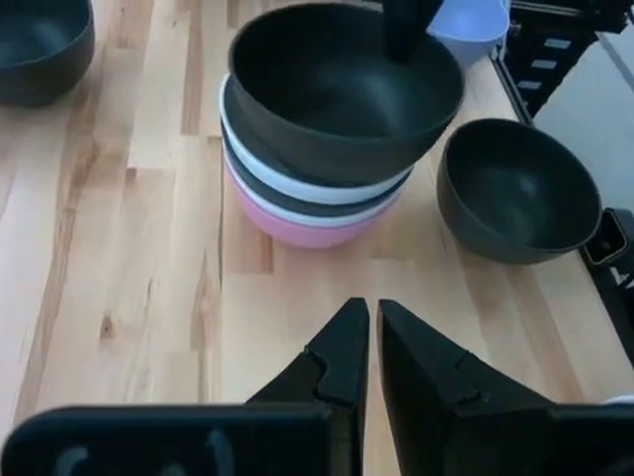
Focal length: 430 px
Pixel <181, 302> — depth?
about 34.5cm

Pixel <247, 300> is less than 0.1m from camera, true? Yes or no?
no

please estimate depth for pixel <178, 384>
about 31.2cm

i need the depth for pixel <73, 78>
about 40.1cm

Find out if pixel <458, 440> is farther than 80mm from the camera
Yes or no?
no

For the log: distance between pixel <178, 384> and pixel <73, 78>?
about 29.5cm

